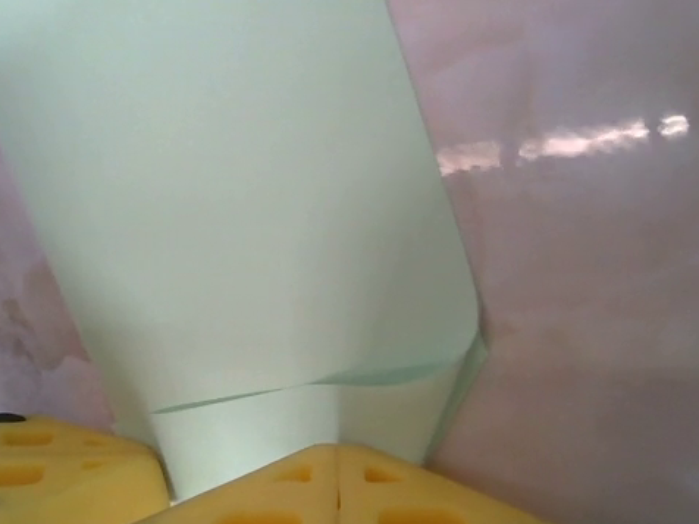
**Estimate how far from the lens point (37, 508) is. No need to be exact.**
9 centimetres

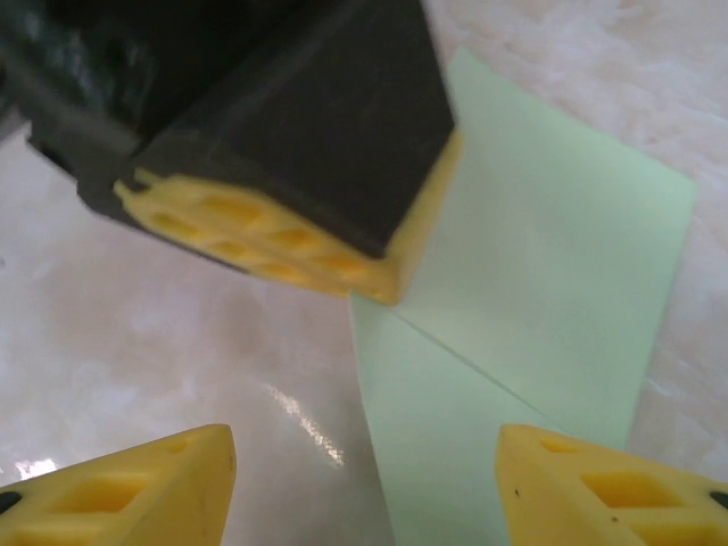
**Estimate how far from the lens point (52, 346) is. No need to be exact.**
14 centimetres

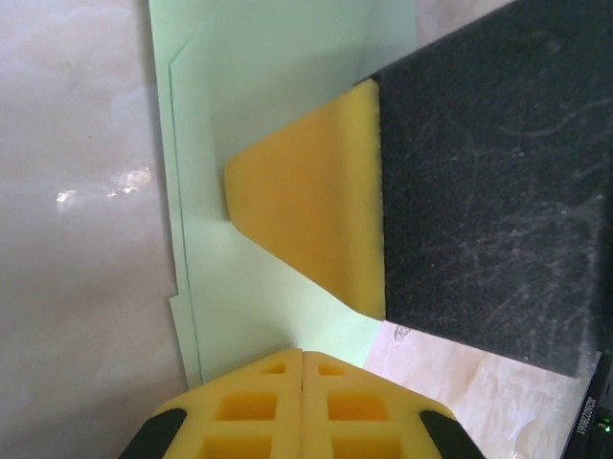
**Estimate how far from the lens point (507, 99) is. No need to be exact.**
4 centimetres

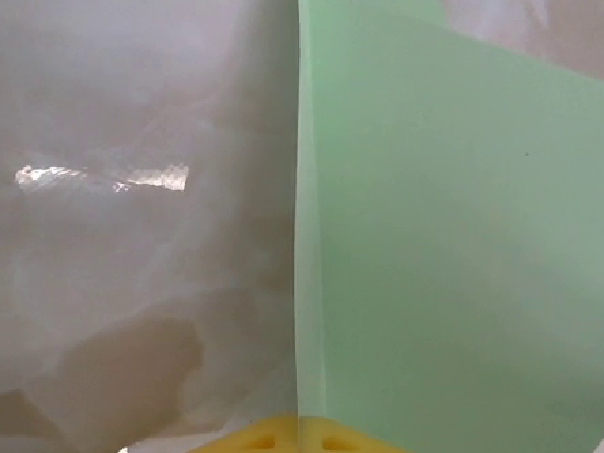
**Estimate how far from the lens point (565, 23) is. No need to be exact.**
16 centimetres

